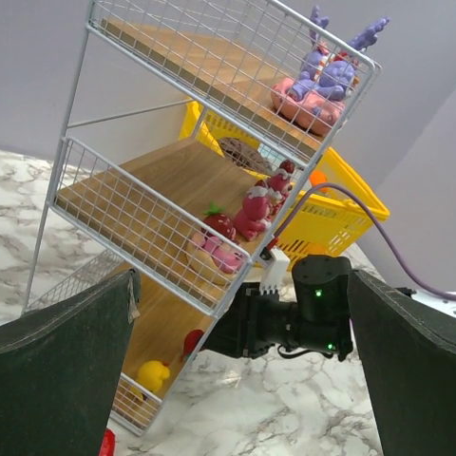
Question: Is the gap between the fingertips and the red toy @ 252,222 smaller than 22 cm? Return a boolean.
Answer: False

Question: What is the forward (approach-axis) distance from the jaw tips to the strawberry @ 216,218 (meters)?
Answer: Roughly 0.156 m

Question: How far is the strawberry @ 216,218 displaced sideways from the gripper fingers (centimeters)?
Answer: Left 3.3 cm

